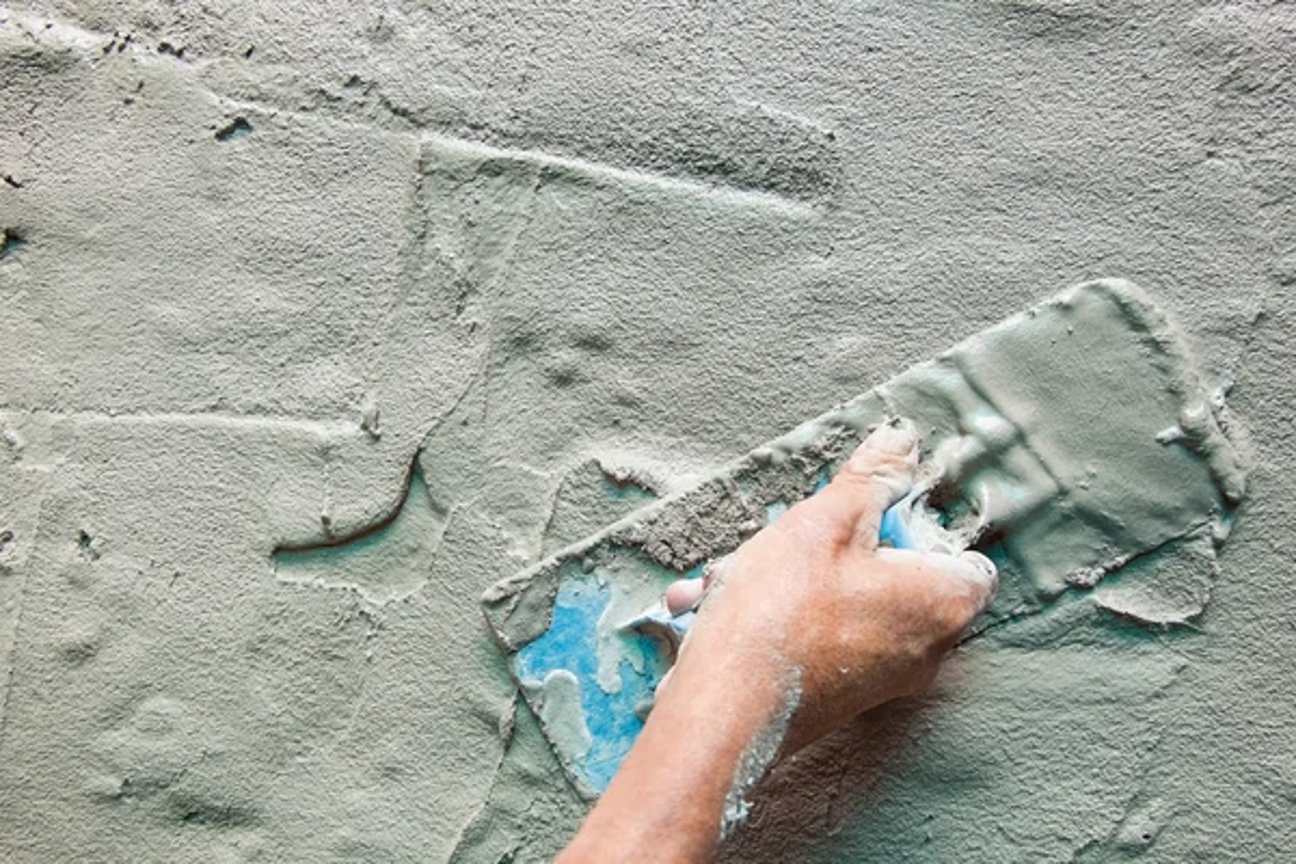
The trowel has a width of 4in.
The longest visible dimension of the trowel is 12in.
